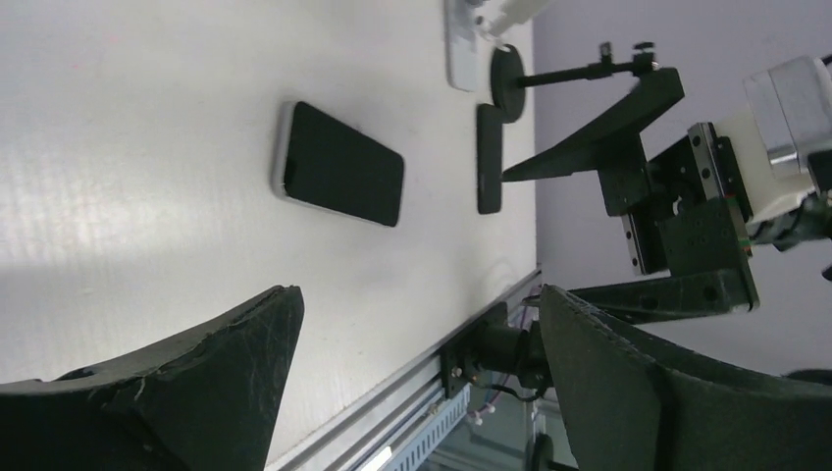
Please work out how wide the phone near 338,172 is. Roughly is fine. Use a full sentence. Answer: The phone near 338,172 has a width of 7 centimetres.
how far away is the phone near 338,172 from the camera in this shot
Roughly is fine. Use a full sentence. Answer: The distance between the lens and the phone near 338,172 is 33 centimetres.
